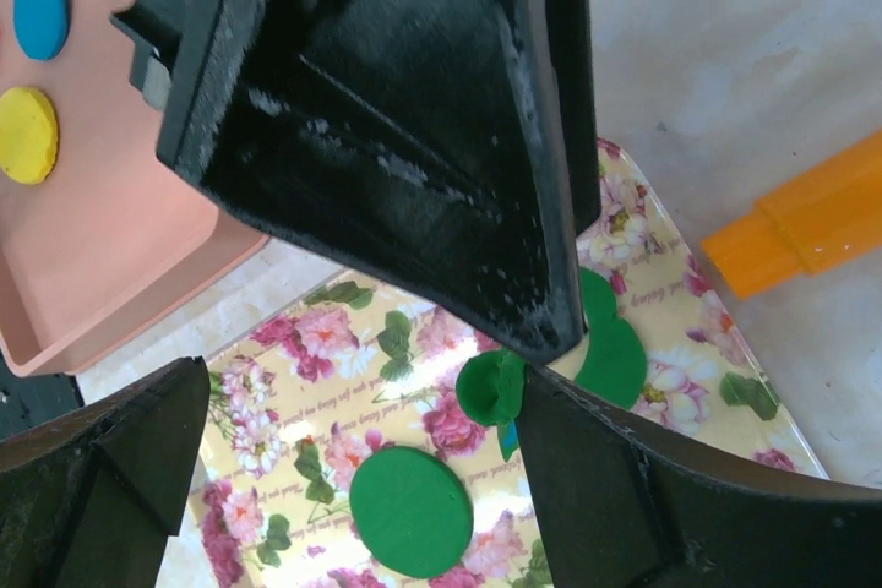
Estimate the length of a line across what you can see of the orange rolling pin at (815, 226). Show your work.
Real size ≈ 3.0 cm
Opposite edges: (790, 180), (837, 265)
Size in pixels = √((837 − 790)² + (265 − 180)²) = 97 px
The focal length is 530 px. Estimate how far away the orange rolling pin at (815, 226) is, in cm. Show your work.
Depth = focal length × real size ÷ size in pixels = 530 × 3.0 ÷ 97 = 16.4 cm
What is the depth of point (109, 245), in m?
0.34
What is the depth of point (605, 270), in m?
0.21
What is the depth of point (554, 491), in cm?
11.4
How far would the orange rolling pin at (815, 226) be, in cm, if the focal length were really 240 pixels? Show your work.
Depth = focal length × real size ÷ size in pixels = 240 × 3.0 ÷ 97 = 7.4 cm
